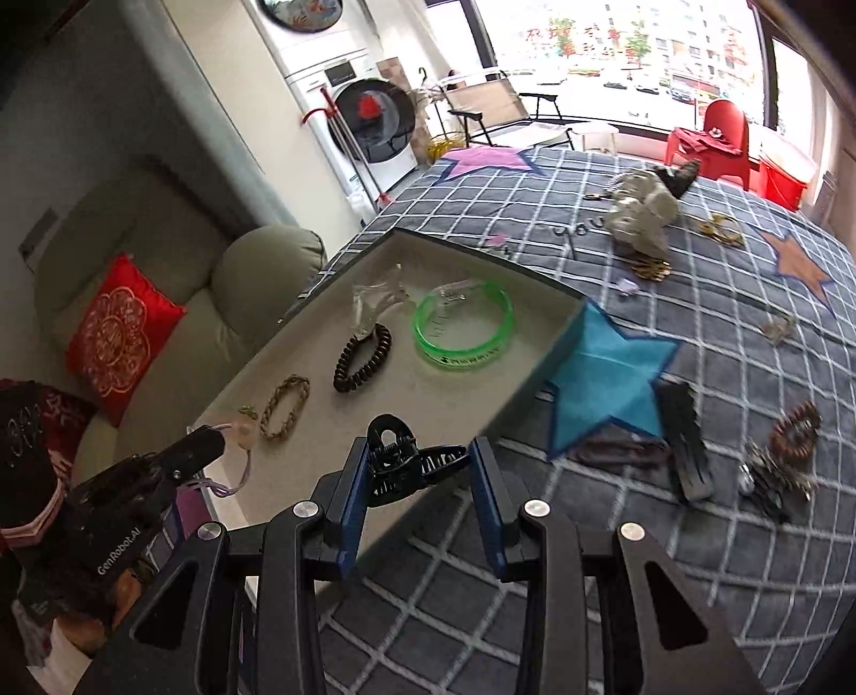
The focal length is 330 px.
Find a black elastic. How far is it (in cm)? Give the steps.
Pixel: (343, 382)
Opposite edges: (335, 388), (386, 328)
Span in pixels = sqrt((386 - 335)**2 + (388 - 328)**2) = 79 px
Physical span ~ 6.3 cm
Depth = focal length * physical span / span in pixels = 330 * 6.3 / 79 = 26.3 cm
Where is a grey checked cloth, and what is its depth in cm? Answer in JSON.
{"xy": [432, 623], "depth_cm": 14.4}
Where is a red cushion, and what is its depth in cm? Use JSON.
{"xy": [147, 322], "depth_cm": 66.9}
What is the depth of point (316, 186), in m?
1.025
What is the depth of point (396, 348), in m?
0.263
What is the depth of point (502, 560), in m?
0.068
